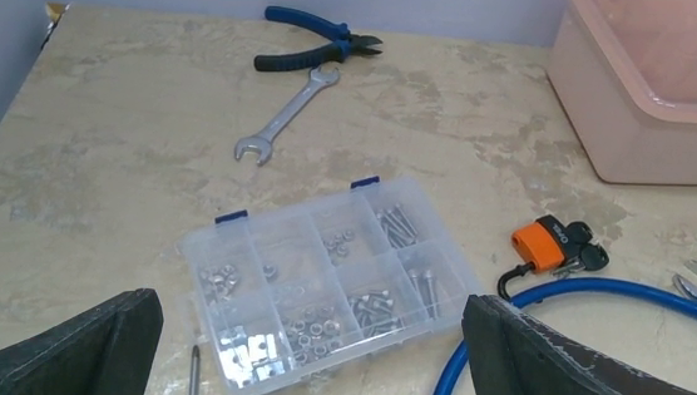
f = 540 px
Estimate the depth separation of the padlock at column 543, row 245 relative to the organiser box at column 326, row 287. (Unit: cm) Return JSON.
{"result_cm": 7}
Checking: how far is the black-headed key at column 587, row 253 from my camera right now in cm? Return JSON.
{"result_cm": 47}
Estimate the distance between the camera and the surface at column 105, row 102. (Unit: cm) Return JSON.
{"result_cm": 55}
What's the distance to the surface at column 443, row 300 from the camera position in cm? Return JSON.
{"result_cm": 40}
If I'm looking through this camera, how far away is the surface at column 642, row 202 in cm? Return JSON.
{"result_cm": 54}
